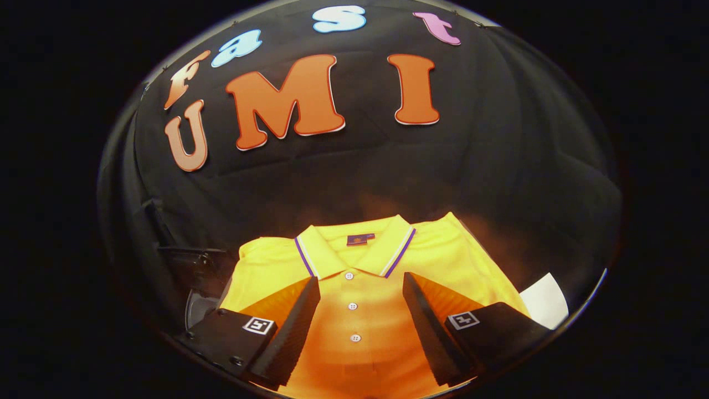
Which one's further back, the folded yellow polo shirt @ x=360, y=277 or the black cloth wall @ x=498, y=166? Return JSON.
=> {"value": "black cloth wall"}
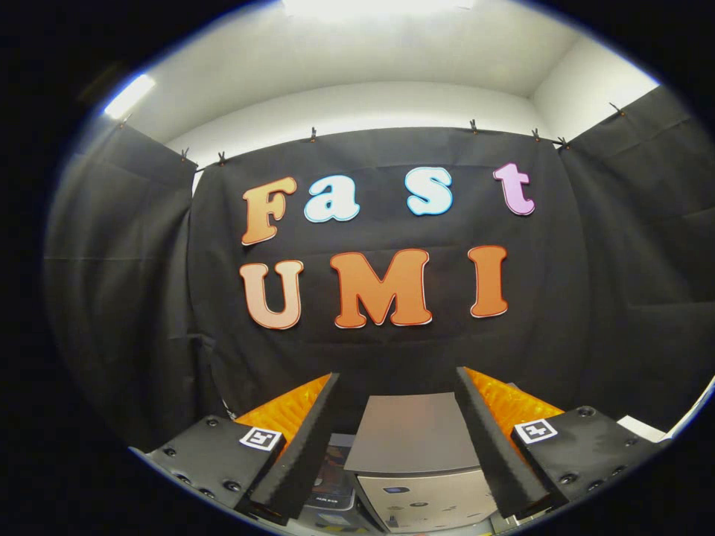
Which one's further back, the lid @ x=410, y=432 or point x=290, y=327? Return JSON.
=> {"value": "point x=290, y=327"}
